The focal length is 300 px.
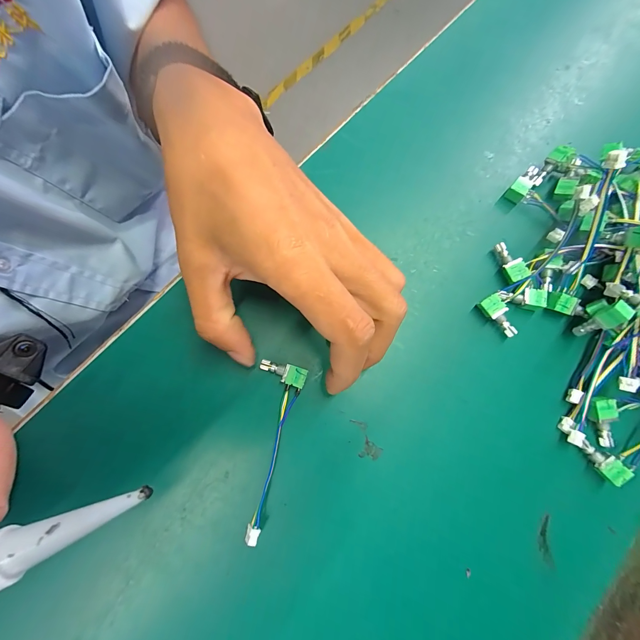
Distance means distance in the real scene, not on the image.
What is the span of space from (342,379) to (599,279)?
0.189m

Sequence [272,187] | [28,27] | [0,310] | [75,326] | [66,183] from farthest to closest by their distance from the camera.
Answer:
[75,326] → [66,183] → [0,310] → [28,27] → [272,187]

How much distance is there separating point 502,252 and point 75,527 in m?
0.242

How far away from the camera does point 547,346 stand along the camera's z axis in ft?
0.646

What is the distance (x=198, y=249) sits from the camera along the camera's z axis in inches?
5.66

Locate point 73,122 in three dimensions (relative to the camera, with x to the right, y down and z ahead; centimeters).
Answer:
(-16.1, -12.9, 19.7)

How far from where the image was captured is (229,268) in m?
0.145

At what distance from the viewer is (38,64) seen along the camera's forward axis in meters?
0.174

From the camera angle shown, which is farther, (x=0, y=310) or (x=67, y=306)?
(x=67, y=306)

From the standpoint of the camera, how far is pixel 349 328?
0.426 ft

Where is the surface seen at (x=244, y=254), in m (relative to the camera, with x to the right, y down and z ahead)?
(-0.033, -0.028, 0.130)

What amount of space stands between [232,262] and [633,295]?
221 mm

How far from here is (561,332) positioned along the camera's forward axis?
19.8 cm

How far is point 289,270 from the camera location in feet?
0.405

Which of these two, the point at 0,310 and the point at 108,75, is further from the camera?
the point at 0,310

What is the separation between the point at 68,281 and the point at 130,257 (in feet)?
0.176

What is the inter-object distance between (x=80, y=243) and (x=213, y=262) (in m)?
0.163

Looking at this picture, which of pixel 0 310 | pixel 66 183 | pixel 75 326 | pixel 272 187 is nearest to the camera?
pixel 272 187

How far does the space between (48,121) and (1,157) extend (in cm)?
3.5

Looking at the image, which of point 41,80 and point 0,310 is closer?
point 41,80

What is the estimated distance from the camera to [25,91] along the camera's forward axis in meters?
0.173

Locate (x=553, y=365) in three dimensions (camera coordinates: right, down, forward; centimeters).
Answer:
(15.0, 2.9, 19.4)

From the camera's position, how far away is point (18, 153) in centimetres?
18.9
